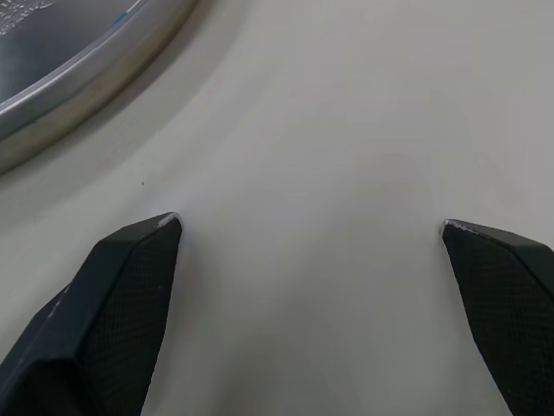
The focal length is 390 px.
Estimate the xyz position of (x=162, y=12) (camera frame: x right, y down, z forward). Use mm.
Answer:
(-34, -57, 111)

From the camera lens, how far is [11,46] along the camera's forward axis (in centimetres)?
13.1

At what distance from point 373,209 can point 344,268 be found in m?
0.020

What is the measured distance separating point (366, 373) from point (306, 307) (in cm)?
2.1

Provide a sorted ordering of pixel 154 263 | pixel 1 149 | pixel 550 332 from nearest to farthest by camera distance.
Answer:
pixel 550 332 → pixel 154 263 → pixel 1 149

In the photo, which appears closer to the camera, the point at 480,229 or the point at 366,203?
the point at 480,229

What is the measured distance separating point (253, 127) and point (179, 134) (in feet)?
0.075

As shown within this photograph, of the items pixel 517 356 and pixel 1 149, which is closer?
pixel 517 356

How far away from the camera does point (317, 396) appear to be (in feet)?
0.291

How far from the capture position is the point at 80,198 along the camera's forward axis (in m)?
0.110

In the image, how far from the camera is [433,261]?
10.3 centimetres

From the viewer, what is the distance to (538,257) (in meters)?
0.070

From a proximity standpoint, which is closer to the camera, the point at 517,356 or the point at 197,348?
the point at 517,356

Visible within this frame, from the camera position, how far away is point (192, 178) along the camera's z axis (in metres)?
0.113

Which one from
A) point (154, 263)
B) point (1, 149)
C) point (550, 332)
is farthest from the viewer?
point (1, 149)

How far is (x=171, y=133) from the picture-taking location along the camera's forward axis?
0.119m

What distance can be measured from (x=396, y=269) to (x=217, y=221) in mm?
51

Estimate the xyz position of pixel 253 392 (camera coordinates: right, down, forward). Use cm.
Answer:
(-0.5, 4.3, 8.8)

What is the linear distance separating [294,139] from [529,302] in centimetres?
7.6

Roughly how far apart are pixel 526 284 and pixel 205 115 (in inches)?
3.83

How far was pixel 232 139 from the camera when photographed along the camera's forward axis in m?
0.119

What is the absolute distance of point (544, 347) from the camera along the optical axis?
0.208 feet

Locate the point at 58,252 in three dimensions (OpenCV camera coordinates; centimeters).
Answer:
(-5.9, 1.2, 10.4)
